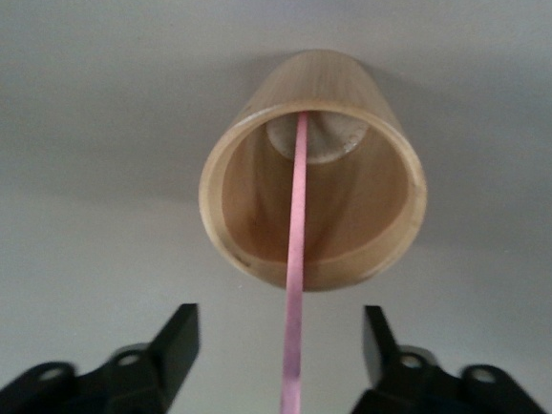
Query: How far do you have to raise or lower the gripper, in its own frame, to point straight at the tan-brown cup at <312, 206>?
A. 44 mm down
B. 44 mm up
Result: B.
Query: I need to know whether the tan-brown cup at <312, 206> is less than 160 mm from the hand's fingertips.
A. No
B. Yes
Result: B.
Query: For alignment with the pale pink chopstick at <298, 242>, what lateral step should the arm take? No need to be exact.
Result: 7 mm to the right.
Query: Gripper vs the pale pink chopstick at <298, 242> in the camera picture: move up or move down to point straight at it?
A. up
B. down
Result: A.
